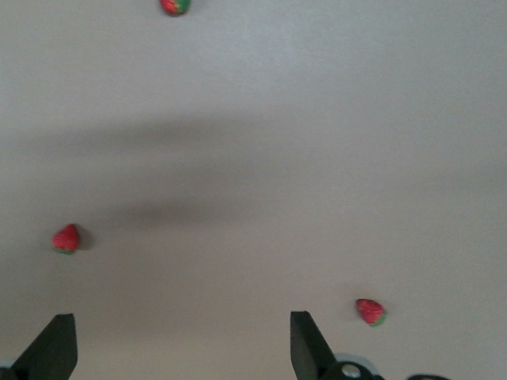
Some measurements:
The forward distance from the fingertips along the gripper's axis to the red strawberry near [66, 240] is 29.1 centimetres.
Lining my fingers up with the red strawberry near [66, 240] takes a sideways move of 16.4 centimetres to the left.
